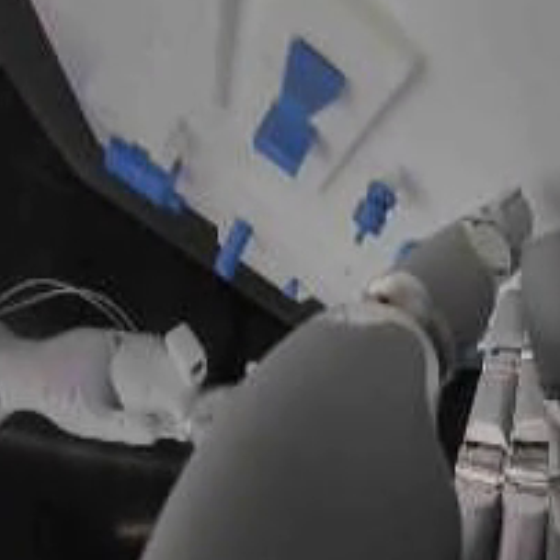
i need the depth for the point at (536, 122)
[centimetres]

about 10 centimetres

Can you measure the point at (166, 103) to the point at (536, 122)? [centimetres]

about 20 centimetres

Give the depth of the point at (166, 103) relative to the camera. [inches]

about 9 inches

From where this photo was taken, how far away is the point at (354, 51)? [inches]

about 5 inches

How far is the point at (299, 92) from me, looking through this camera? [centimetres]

about 12 centimetres

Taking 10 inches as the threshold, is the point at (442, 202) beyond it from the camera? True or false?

false

